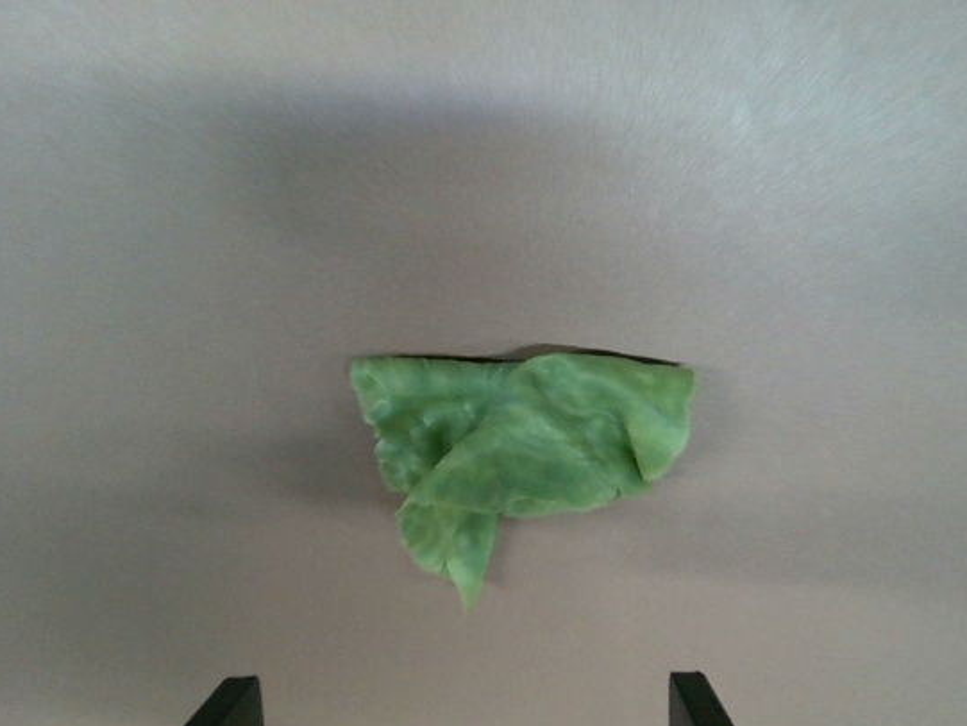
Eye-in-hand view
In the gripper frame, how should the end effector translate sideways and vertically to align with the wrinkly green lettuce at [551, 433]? right 23mm and up 52mm
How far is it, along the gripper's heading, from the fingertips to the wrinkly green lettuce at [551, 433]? about 61mm
